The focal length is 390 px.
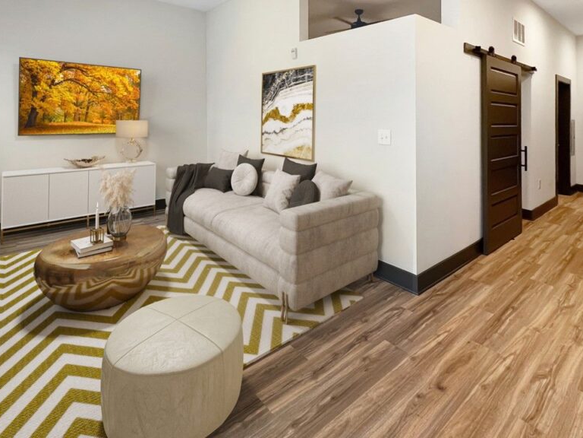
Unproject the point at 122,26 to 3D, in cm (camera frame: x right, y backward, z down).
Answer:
(-223, -535, -256)

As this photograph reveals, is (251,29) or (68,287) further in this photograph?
(251,29)

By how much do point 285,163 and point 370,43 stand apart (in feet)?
4.48

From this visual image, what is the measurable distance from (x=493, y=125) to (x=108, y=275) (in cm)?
358

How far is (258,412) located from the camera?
1.82 m

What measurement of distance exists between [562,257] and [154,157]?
5.35 meters

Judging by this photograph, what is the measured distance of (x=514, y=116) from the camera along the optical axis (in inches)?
159

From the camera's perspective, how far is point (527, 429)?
1.60 m

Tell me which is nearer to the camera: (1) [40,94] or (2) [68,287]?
(2) [68,287]

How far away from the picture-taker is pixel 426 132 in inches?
116

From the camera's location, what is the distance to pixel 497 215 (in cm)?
388

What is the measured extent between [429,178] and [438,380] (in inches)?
63.6

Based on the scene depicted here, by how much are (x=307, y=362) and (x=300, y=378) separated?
15 cm

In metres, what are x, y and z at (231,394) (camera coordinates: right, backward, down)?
(-0.26, -1.73, 0.77)

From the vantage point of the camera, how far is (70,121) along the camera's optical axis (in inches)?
200

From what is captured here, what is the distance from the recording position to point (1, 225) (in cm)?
448

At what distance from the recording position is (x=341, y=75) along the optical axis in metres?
3.50

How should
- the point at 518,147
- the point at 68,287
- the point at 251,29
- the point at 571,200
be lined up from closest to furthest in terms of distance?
the point at 68,287 → the point at 518,147 → the point at 251,29 → the point at 571,200

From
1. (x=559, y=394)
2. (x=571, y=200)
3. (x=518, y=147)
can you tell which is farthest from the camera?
(x=571, y=200)

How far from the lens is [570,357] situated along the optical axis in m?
2.08

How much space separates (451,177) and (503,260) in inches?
41.9

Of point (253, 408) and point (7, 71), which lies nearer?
point (253, 408)

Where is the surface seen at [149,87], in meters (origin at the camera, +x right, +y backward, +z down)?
(-2.00, -5.70, -1.87)
